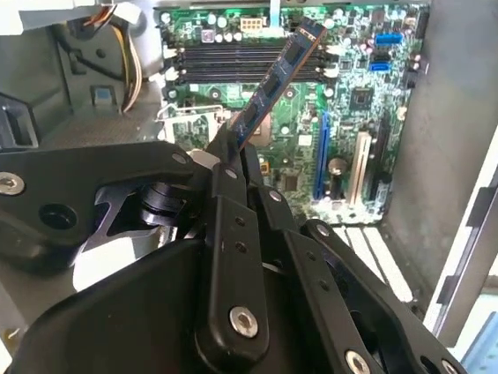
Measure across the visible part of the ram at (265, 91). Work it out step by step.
True size ≈ 5.6 cm
Opposite edges: (235, 134), (316, 22)
Size in pixels = √((316 − 235)² + (134 − 22)²) = 138 px
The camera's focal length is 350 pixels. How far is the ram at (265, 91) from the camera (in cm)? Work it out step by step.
Distance from the camera = focal length × true size ÷ size in pixels = 350 × 5.6 ÷ 138 = 14.2 cm
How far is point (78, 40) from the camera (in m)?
0.344
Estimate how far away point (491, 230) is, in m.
0.228
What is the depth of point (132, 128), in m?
0.311
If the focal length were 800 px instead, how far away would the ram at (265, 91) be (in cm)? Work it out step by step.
Distance from the camera = focal length × true size ÷ size in pixels = 800 × 5.6 ÷ 138 = 32.5 cm
